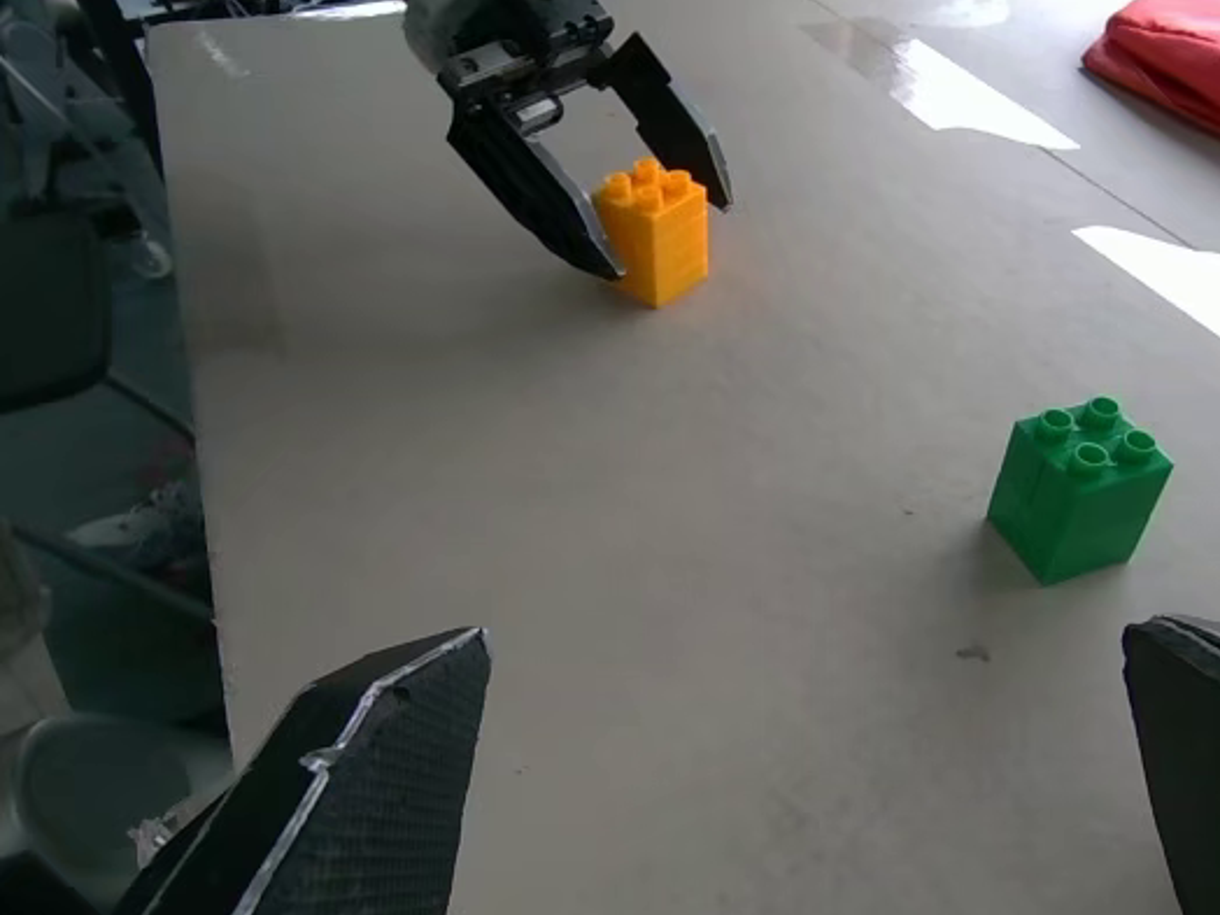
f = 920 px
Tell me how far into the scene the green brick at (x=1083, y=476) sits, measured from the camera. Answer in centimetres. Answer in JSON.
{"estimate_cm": 23.6}
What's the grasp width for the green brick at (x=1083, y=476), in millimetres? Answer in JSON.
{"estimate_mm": 47}
